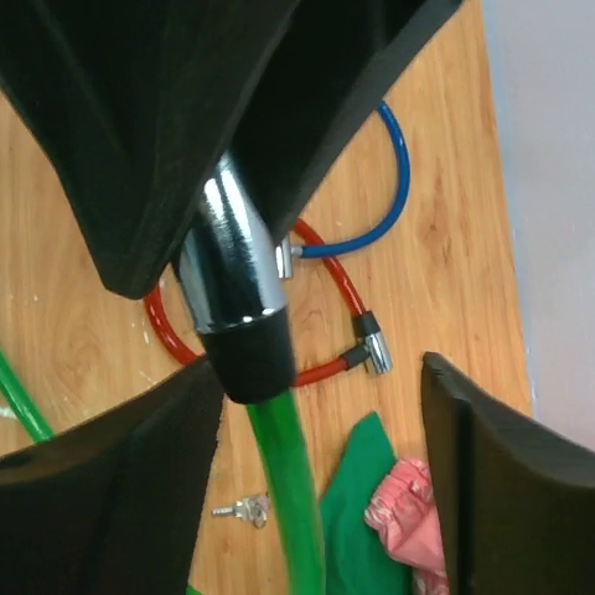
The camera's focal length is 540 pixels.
In order to align with the green cloth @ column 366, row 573, should the arm translate left or right?

right

In the direction the gripper is pointing, how far off is the green cloth? [inches] Leave out the unit.

1.6

